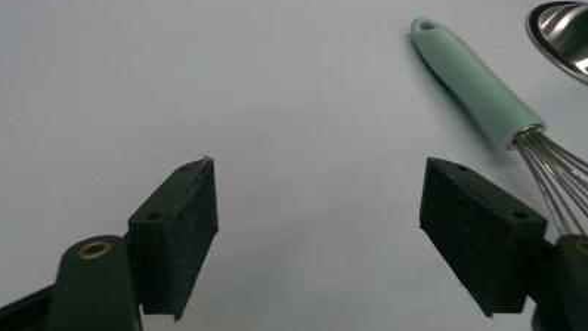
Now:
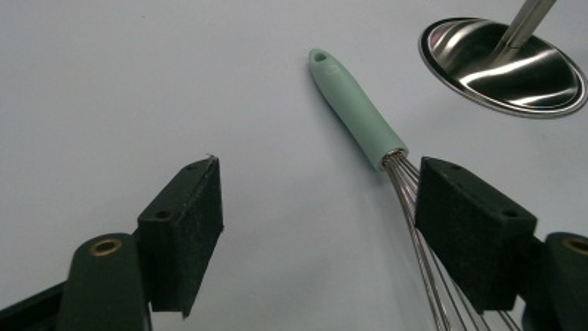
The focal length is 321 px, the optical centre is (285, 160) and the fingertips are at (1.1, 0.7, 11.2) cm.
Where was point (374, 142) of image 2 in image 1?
[499, 118]
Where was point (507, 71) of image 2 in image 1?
out of view
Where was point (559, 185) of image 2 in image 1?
out of view
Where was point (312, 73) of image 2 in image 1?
[415, 43]
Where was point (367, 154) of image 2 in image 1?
[487, 132]
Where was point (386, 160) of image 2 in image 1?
[519, 137]
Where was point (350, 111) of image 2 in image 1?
[469, 83]
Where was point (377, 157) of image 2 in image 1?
[504, 134]
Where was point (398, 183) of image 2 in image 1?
[532, 163]
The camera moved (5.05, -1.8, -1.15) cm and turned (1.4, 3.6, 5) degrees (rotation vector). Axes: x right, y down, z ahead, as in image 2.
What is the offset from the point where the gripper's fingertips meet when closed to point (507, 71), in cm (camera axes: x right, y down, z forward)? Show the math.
Match in image 1: out of view, so can't triangulate
Depth by eye ≈ 27.2 cm
Right of the camera ≈ 19.1 cm
Down from the camera ≈ -7.6 cm
Offset = (right, down, depth) - fingertips = (19.1, -7.6, 27.2) - (1.1, 0.7, 11.2) = (18.0, -8.3, 16.0) cm
Is that point where the fingertips would close? no
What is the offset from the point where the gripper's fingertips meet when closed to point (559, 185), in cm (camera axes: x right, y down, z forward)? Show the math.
Match in image 1: out of view, so can't triangulate
Depth by eye ≈ 20.7 cm
Right of the camera ≈ 17.9 cm
Down from the camera ≈ 1.6 cm
Offset = (right, down, depth) - fingertips = (17.9, 1.6, 20.7) - (1.1, 0.7, 11.2) = (16.8, 0.9, 9.5) cm
Is that point where the fingertips would close? no
